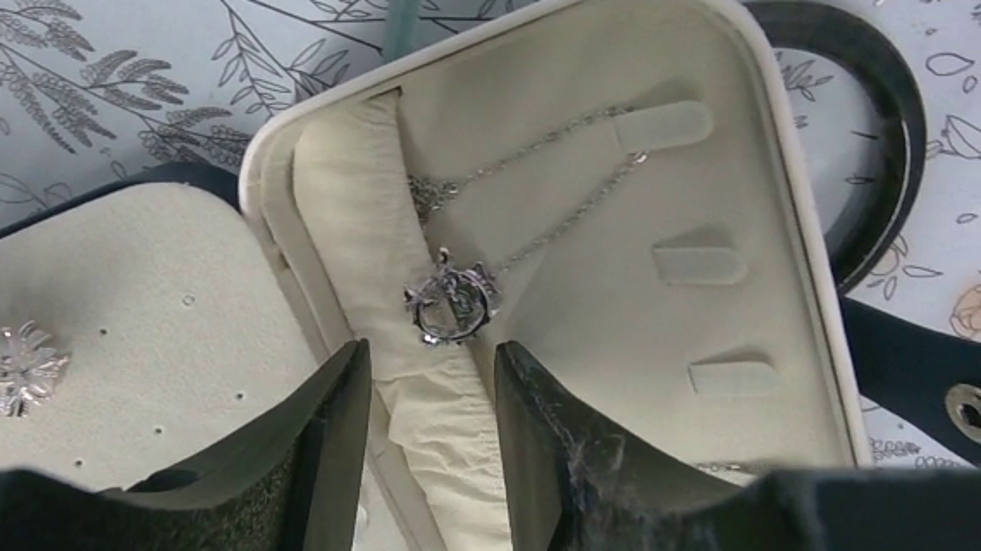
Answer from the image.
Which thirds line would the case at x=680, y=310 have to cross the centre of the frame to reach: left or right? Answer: left
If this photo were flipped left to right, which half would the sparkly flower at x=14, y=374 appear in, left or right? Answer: right
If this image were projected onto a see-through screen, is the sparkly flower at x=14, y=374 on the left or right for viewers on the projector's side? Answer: left
